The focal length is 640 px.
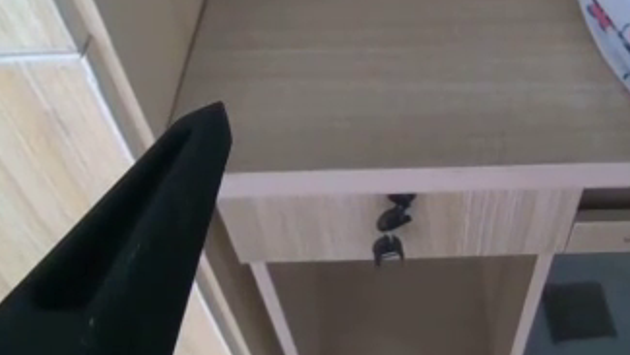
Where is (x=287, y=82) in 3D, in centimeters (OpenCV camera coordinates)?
(-2.0, -7.5, 51.6)

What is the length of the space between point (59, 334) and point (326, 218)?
17.06 inches

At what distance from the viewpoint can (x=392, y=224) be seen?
19.04 inches

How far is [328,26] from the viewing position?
1.810 feet

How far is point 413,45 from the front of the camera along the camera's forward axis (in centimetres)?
52.8

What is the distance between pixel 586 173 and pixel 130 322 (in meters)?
0.411

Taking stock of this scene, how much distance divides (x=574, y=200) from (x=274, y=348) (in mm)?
466

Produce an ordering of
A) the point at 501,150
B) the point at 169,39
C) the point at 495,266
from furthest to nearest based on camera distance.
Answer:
the point at 495,266, the point at 169,39, the point at 501,150

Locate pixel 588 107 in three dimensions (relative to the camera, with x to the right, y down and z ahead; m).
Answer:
(0.210, -0.053, 0.467)

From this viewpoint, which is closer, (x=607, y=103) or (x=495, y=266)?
(x=607, y=103)

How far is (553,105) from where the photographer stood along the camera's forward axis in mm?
472

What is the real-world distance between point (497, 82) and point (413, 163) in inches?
4.25

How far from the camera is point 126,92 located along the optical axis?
0.437 m

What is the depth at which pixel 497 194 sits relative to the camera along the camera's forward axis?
486 mm

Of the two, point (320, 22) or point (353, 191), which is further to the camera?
point (320, 22)

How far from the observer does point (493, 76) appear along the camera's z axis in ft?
1.631

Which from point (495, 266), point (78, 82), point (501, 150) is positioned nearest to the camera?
point (78, 82)

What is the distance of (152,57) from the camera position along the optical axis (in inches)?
18.52

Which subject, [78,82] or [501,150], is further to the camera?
[501,150]

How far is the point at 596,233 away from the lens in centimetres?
52.3

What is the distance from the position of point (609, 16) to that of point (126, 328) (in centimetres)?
47.7

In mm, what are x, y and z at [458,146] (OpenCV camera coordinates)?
(105, -22, 457)

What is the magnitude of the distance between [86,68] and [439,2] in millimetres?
306
